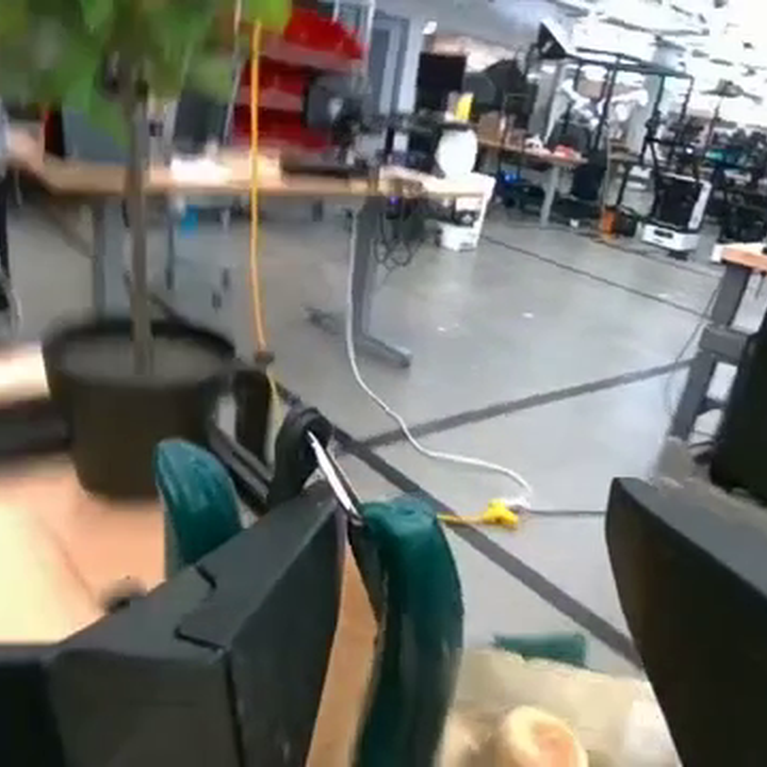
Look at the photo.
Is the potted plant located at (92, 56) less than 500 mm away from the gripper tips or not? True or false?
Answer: true
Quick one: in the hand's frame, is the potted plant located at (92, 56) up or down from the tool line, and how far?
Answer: up by 88 mm
